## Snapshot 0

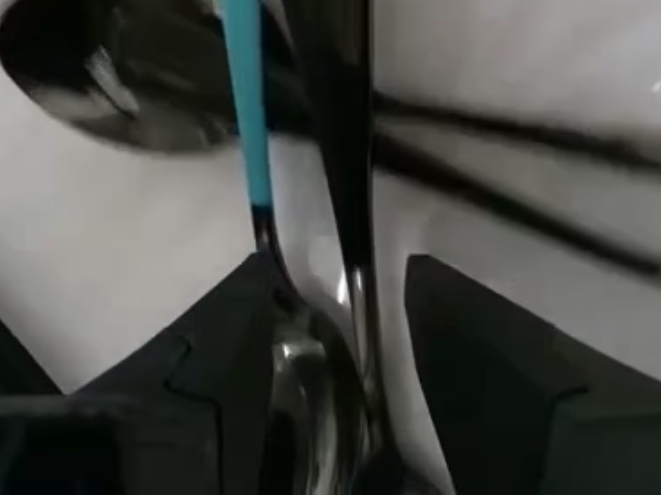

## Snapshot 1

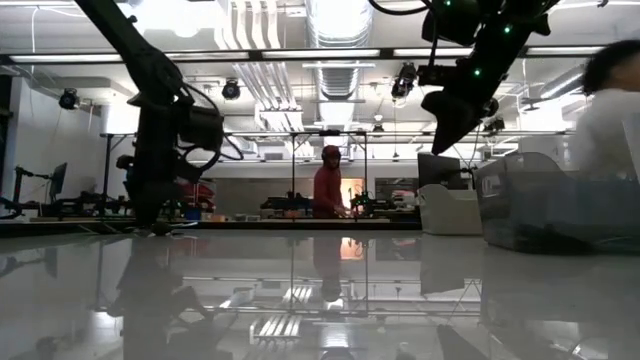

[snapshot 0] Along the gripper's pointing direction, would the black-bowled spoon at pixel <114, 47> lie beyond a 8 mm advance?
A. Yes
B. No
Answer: A
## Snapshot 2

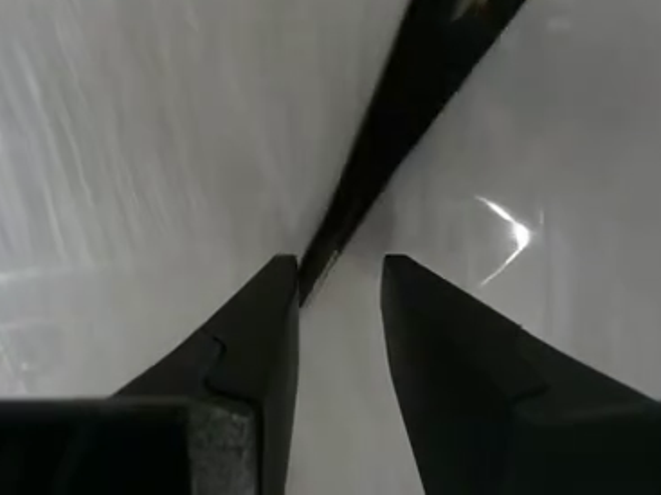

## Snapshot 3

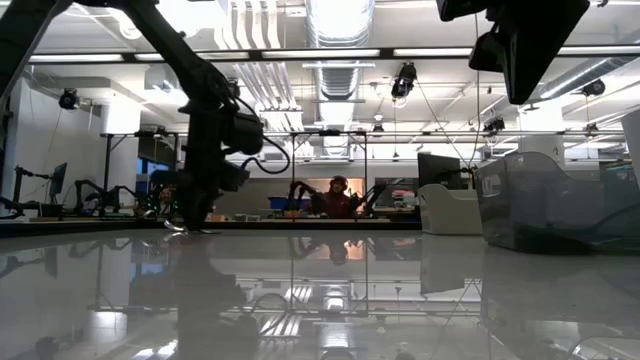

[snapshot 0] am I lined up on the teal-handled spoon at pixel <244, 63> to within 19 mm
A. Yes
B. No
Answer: B
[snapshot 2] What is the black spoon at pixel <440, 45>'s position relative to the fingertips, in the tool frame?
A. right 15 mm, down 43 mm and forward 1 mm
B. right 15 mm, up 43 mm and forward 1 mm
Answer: B
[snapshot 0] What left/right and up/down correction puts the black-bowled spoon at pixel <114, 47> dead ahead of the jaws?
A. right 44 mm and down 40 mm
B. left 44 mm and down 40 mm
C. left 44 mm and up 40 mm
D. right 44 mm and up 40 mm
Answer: C
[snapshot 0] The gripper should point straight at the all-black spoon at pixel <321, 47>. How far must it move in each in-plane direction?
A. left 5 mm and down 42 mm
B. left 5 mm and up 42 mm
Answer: B
